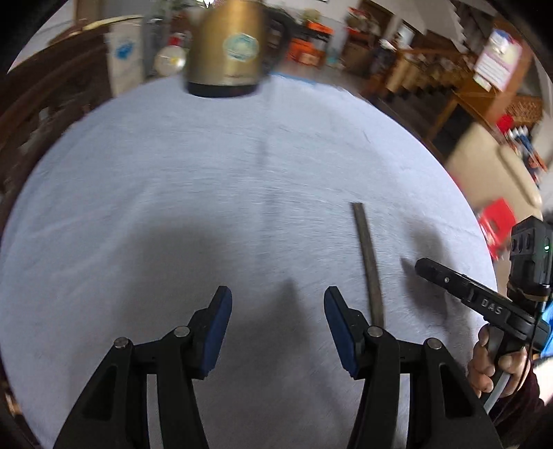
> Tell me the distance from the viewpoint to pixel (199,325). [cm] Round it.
8 cm
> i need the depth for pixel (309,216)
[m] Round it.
0.21 m
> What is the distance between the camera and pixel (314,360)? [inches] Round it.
6 in
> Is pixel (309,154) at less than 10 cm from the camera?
No
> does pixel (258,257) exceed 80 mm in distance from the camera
Yes
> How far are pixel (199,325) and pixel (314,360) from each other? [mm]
104 mm
